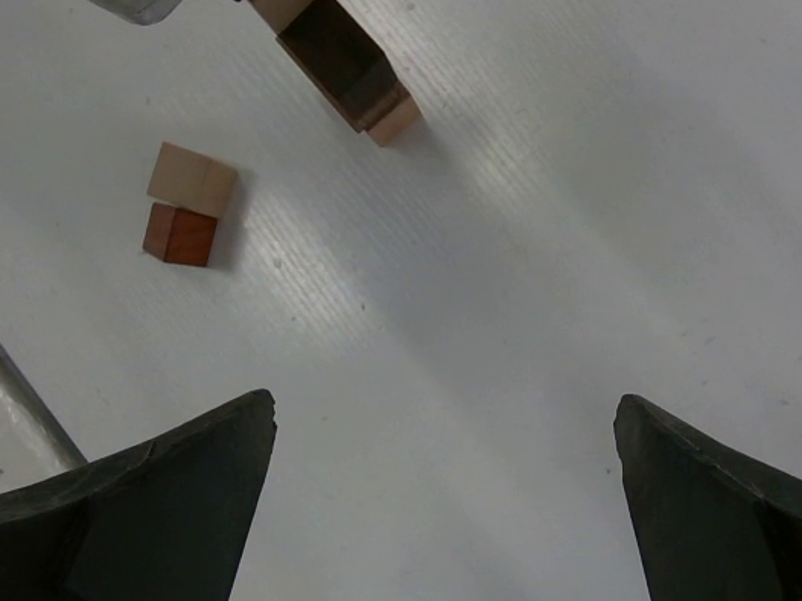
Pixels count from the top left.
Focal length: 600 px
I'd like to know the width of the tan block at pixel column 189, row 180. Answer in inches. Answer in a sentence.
The true width of the tan block at pixel column 189, row 180 is 1.1 in.
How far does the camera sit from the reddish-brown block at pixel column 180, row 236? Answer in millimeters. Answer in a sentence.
Measured from the camera, the reddish-brown block at pixel column 180, row 236 is 314 mm away.
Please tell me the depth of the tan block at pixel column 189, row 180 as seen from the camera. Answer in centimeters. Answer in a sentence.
From the lens, the tan block at pixel column 189, row 180 is about 31.5 cm away.
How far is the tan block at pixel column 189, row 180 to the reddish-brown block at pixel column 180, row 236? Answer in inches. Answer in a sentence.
The tan block at pixel column 189, row 180 and the reddish-brown block at pixel column 180, row 236 are 1.2 in apart.
